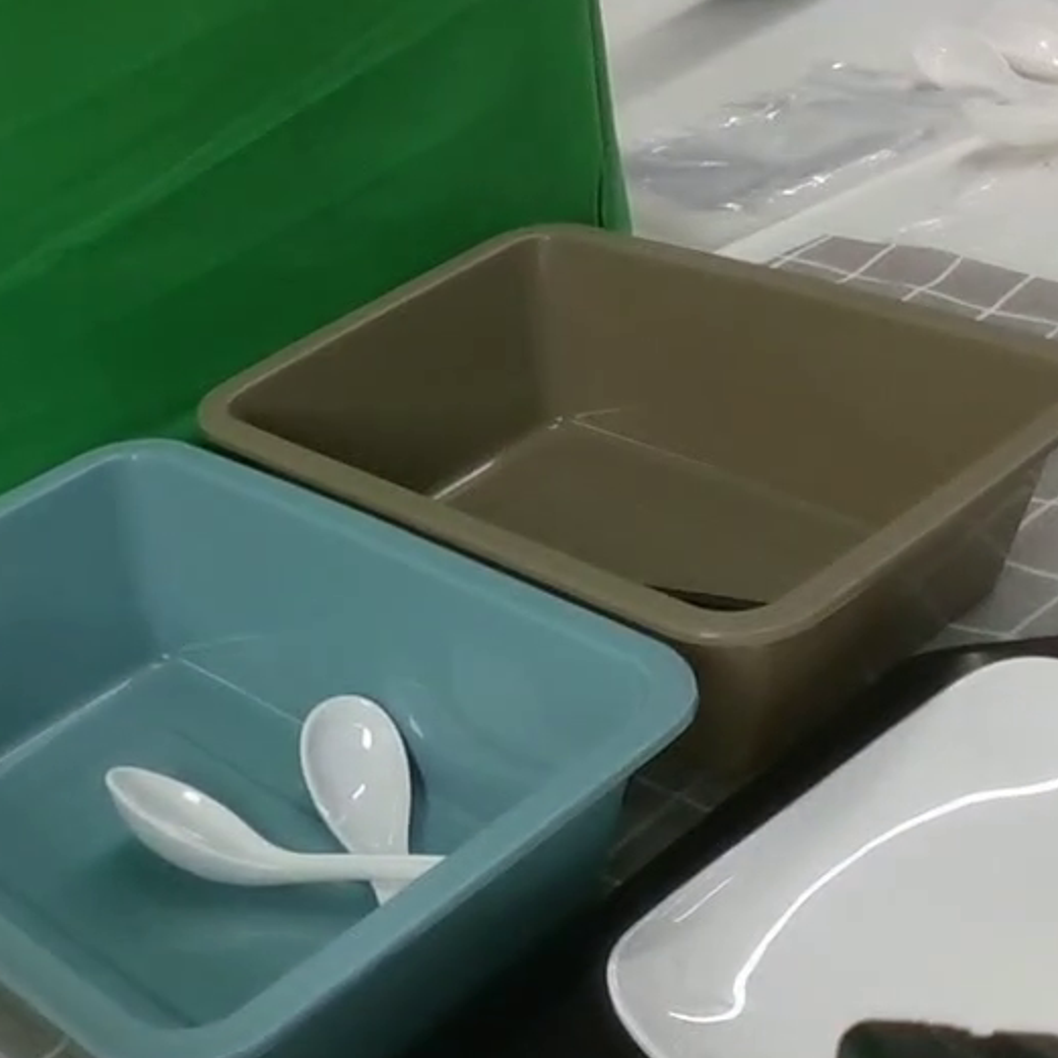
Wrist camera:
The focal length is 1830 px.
1. Does a 2.9 inches opening suffice to grasp the spoon near (x=354, y=764) across its width?
yep
2. Where along the depth axis is the spoon near (x=354, y=764), counting from the camera? Give it in inches. Roughly is fine. Answer in a sentence.
The distance between the lens and the spoon near (x=354, y=764) is 26 inches.
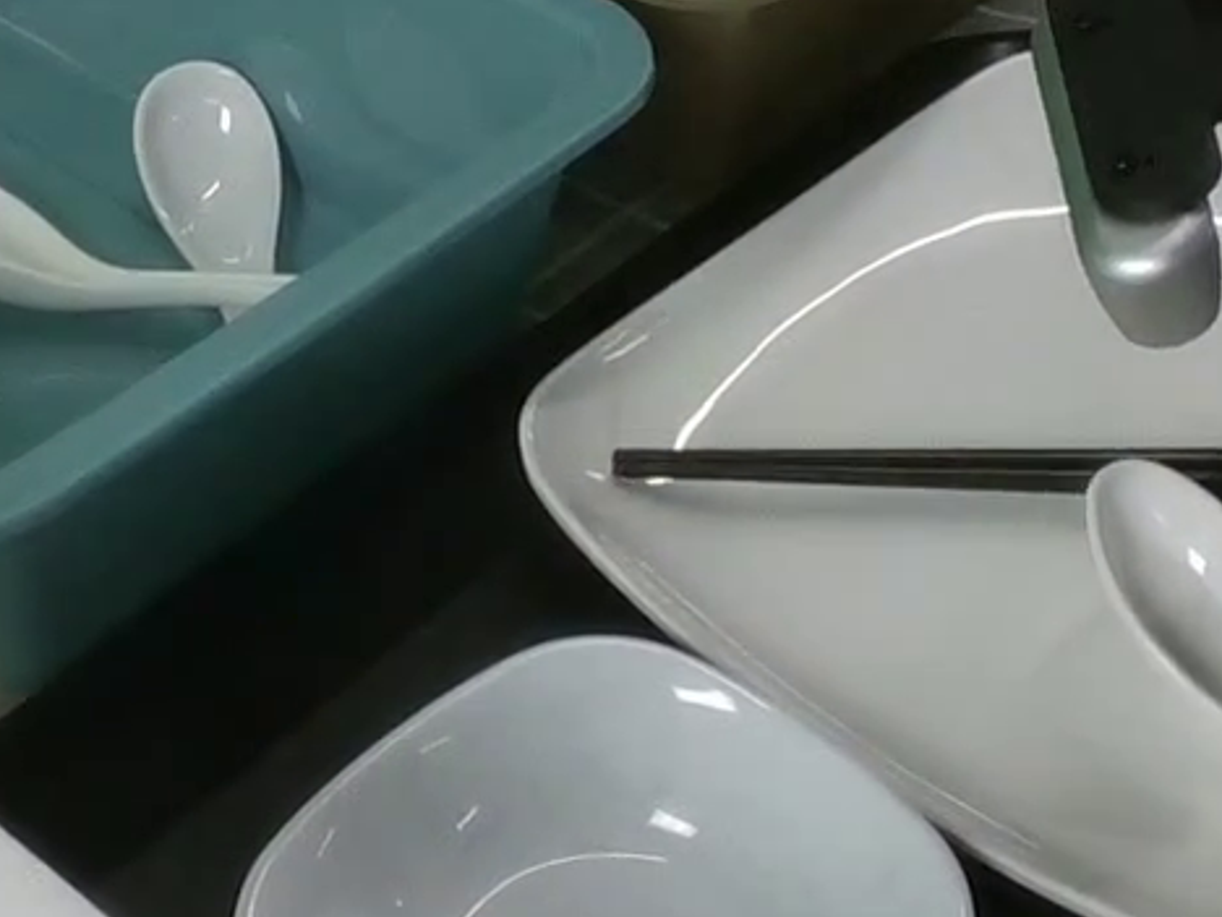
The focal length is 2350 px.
3. Does a 3 inches opening suffice to grasp the white spoon near (x=202, y=129) across its width?
yep
4. Where along the depth axis is the small bowl near (x=607, y=913), counting from the camera? Give it in inches. Roughly is fine. Answer in a sentence.
The distance between the lens and the small bowl near (x=607, y=913) is 19 inches.
